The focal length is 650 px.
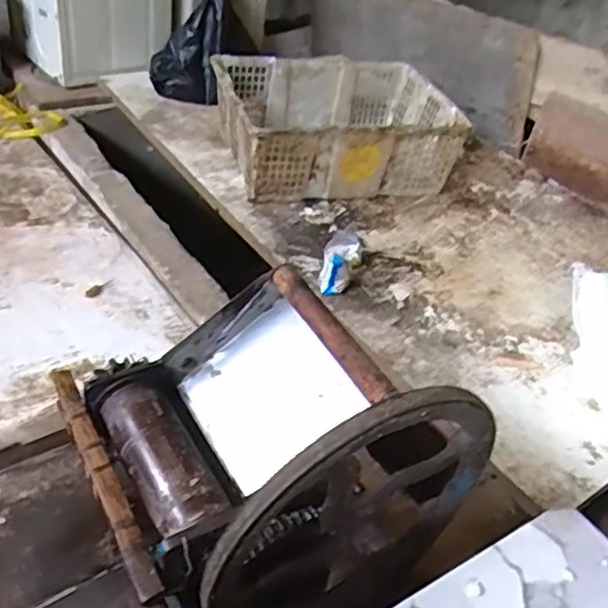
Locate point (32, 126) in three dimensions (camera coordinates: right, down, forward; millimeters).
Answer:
(-602, -394, 1439)

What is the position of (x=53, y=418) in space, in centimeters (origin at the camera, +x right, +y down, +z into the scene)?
(-33.4, 15.2, 86.4)

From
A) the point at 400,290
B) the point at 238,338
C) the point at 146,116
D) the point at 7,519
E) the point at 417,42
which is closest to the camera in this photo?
the point at 238,338

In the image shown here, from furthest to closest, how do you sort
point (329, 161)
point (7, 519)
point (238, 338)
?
point (329, 161)
point (7, 519)
point (238, 338)

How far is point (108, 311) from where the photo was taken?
1.021 m

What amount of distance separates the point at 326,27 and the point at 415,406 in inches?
70.13

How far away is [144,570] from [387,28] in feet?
5.682

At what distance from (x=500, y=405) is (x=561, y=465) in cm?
11.9

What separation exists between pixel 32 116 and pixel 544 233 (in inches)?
45.46

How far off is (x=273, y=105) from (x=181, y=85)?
0.236 m

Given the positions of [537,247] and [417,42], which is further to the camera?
[417,42]

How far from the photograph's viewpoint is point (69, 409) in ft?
1.791

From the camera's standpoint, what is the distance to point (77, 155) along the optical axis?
53.90 inches

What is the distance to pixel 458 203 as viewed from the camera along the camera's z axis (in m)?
1.382

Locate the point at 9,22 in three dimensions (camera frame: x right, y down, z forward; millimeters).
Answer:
(-797, -762, 1760)

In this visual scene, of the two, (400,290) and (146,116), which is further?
(146,116)

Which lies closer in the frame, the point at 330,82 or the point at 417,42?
the point at 330,82

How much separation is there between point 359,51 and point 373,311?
1146 mm

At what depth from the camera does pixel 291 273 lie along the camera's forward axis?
57.0 cm

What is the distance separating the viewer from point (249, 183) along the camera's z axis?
1255mm

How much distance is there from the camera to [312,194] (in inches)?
50.98

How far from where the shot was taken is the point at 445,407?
44.5 cm

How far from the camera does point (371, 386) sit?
1.591 feet
